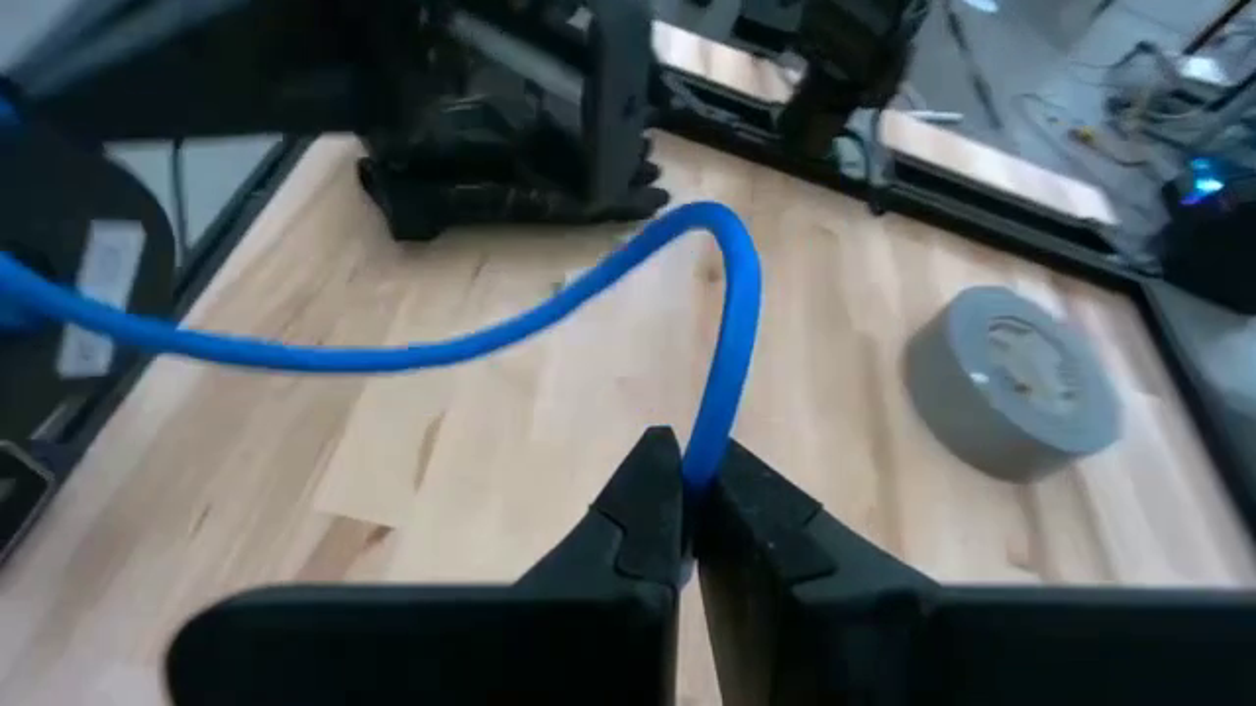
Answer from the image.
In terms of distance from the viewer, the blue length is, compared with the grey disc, closer.
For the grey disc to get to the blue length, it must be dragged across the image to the left.
